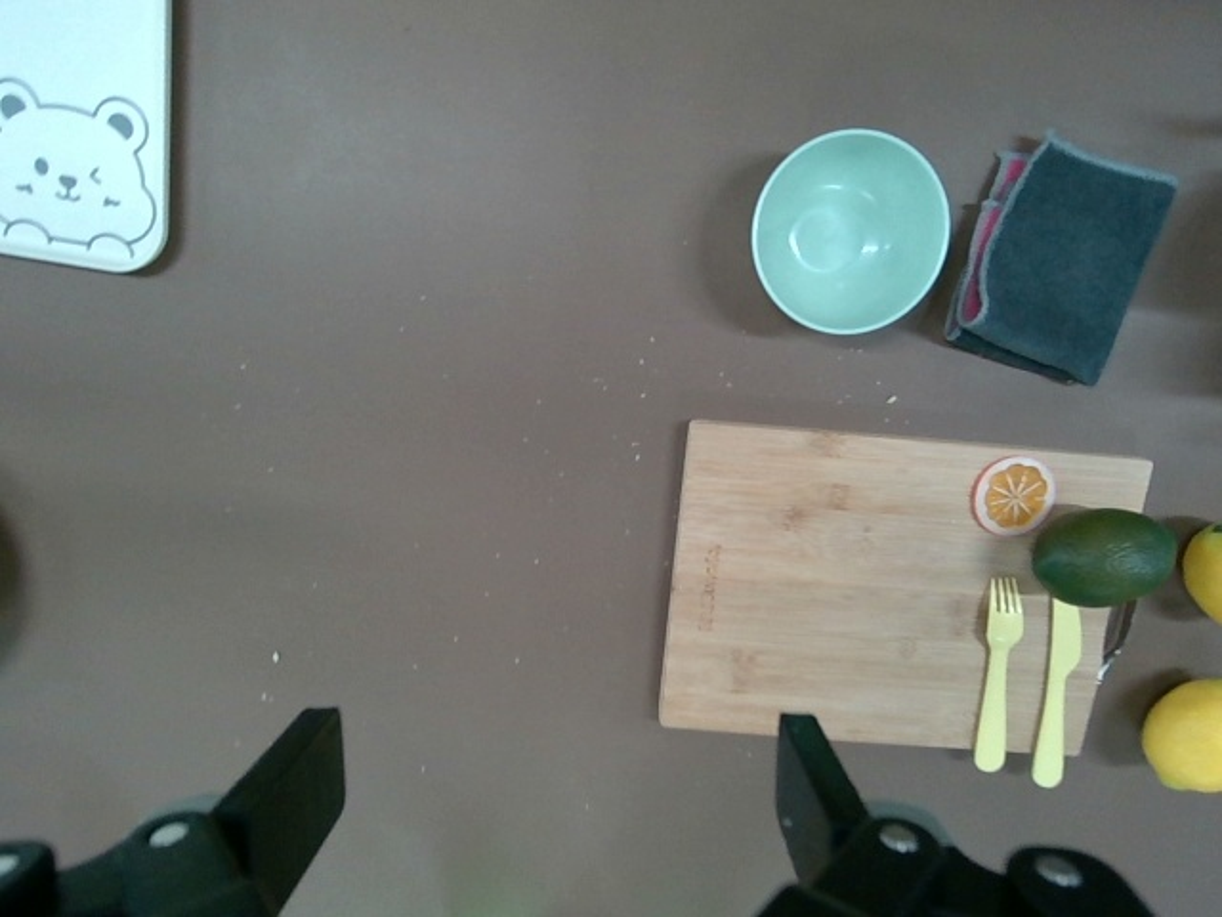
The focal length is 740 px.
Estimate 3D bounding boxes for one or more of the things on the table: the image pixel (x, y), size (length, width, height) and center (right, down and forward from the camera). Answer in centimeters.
1. folded gray cloth: [1064, 235]; [14.1, 11.4, 4.1]; [29.2, -12.9, 47.8] cm
2. mint green bowl: [850, 232]; [11.8, 11.2, 5.2]; [14.8, -14.2, 47.2] cm

